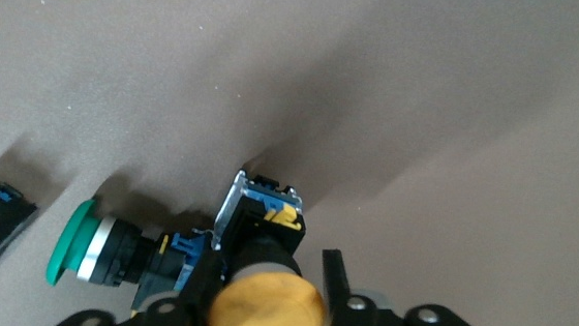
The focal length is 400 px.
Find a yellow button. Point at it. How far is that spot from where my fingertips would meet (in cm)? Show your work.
Where the fingertips would meet: at (271, 270), depth ≈ 16.4 cm
Yellow button: at (267, 319), depth ≈ 11.8 cm
Ahead = object depth - fingertip depth = 11.8 - 16.4 = -4.6 cm
Right of the fingertips ≈ 0.2 cm
Down from the fingertips ≈ -0.2 cm
Total distance = √(ahead² + right² + down²) = √((-4.6)² + 0.2² + (-0.2)²) = 4.6 cm
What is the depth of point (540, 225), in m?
0.211
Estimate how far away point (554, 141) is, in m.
0.194
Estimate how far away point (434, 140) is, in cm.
19.1
